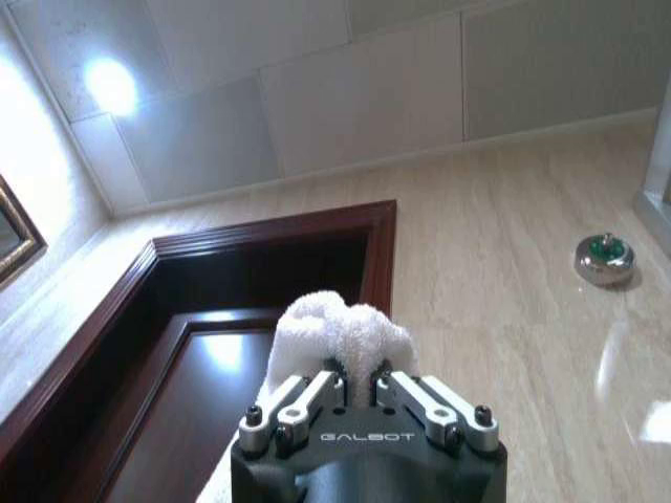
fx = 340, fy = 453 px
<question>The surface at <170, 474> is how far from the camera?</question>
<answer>Approximately 27.9 in.</answer>
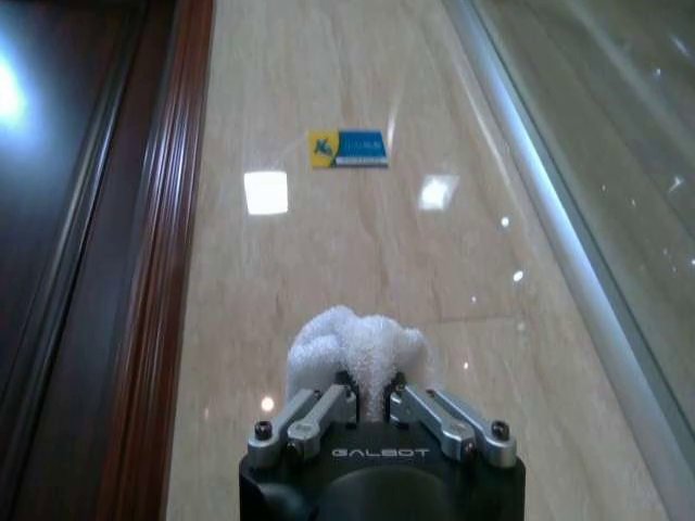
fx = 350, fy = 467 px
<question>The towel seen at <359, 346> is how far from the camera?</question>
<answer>Approximately 7.4 in.</answer>
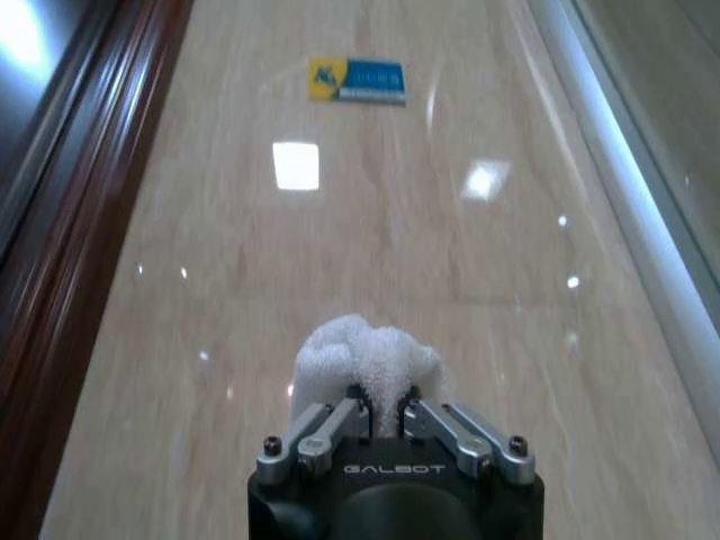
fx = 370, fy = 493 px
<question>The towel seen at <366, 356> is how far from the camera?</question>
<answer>Approximately 7.5 in.</answer>
